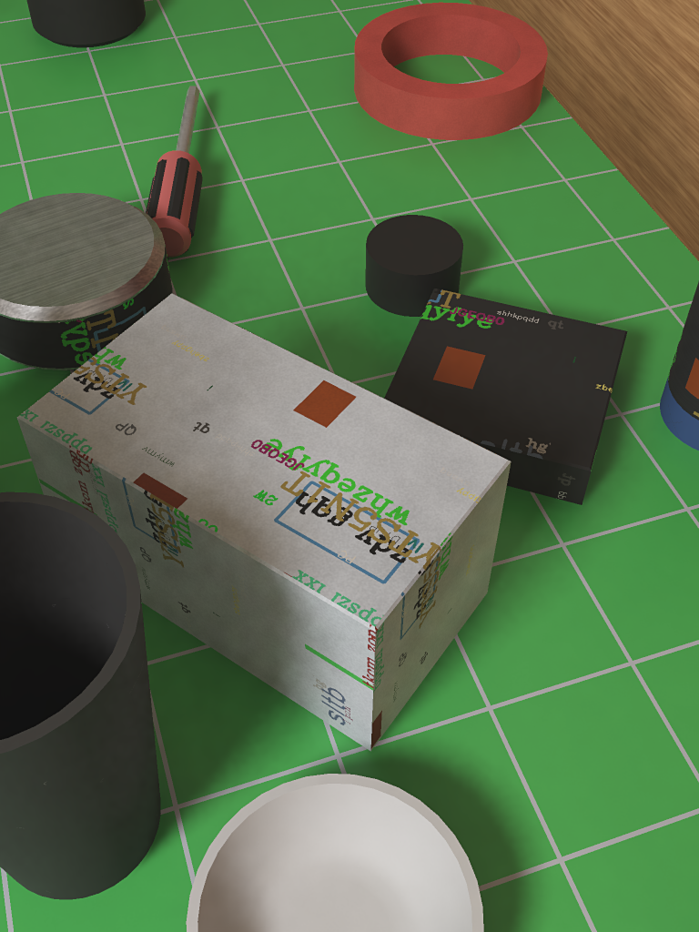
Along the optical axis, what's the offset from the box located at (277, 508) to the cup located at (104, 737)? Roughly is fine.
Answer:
Around -7 centimetres.
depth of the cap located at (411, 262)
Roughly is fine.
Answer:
Around 45 centimetres.
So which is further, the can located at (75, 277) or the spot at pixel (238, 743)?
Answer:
The can located at (75, 277).
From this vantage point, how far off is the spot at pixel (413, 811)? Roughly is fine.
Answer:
Around 30 centimetres.
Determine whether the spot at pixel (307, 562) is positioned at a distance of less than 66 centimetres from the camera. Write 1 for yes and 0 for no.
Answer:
1
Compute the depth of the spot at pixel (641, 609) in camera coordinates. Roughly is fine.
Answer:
Around 37 centimetres.
